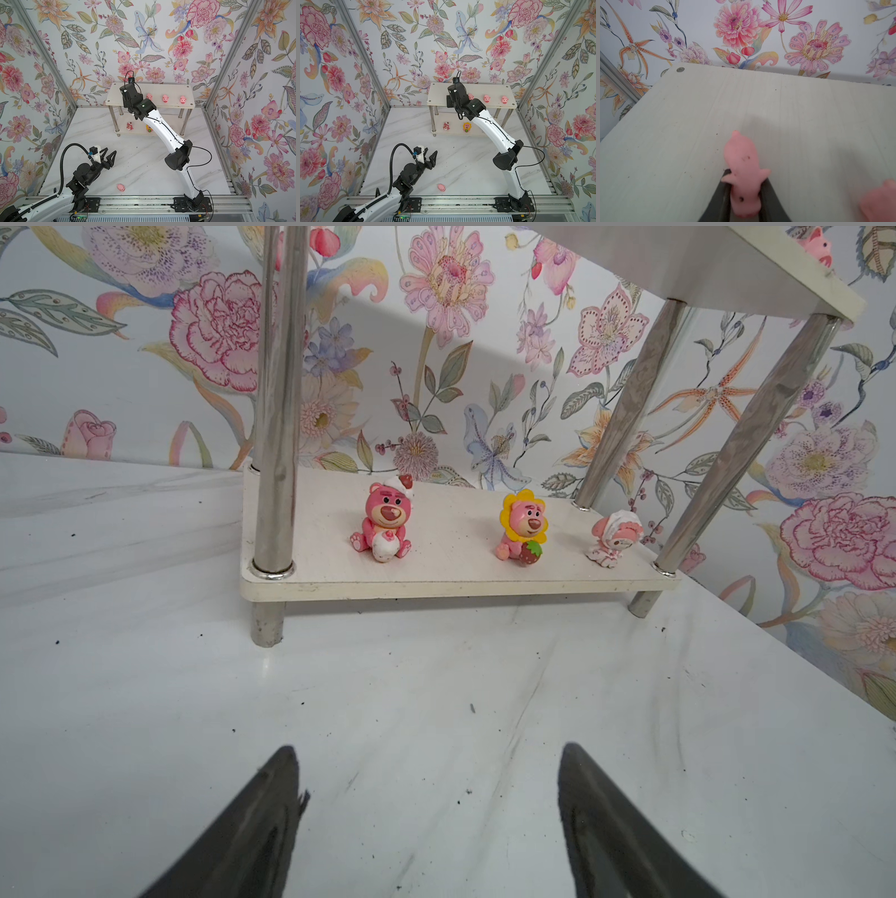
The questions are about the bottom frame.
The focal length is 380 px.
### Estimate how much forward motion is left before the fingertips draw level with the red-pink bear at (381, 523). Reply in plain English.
0.219 m more.

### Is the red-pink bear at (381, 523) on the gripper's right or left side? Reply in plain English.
Left, no doubt.

